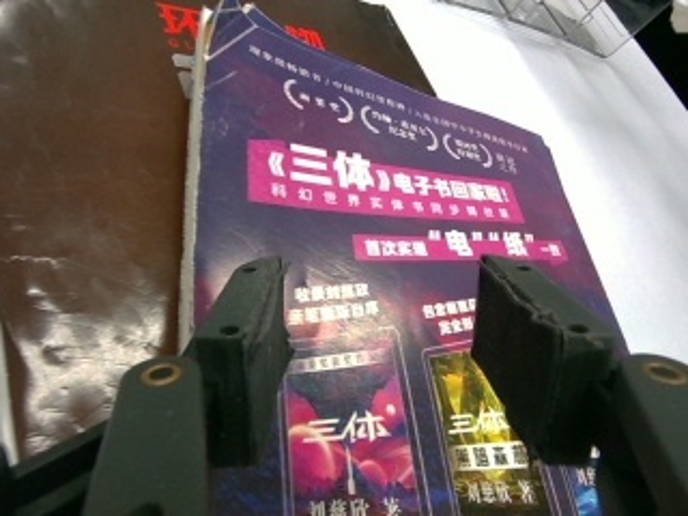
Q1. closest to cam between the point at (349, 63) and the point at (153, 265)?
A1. point at (153, 265)

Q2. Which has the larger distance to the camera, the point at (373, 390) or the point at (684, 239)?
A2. point at (684, 239)

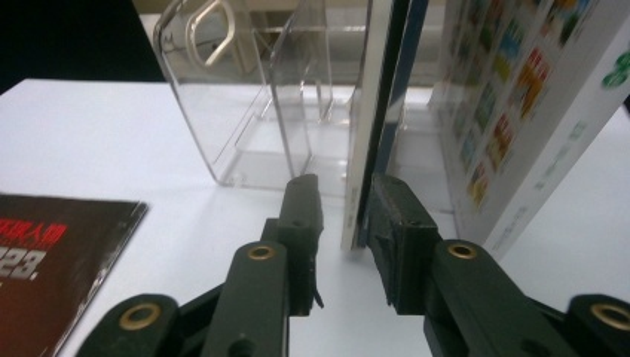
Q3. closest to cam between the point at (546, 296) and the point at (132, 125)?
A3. point at (546, 296)

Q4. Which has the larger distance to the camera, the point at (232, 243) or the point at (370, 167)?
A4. point at (232, 243)

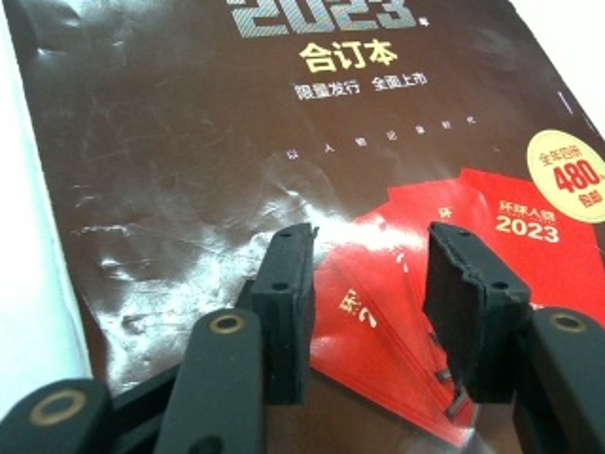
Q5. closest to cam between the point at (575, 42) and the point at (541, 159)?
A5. point at (541, 159)

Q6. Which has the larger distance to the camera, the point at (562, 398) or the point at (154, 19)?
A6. point at (154, 19)

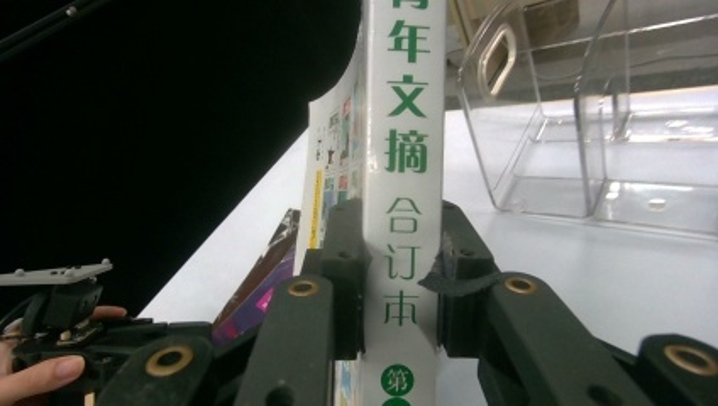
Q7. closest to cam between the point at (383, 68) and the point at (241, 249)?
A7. point at (383, 68)

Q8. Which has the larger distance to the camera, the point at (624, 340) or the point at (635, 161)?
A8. point at (635, 161)

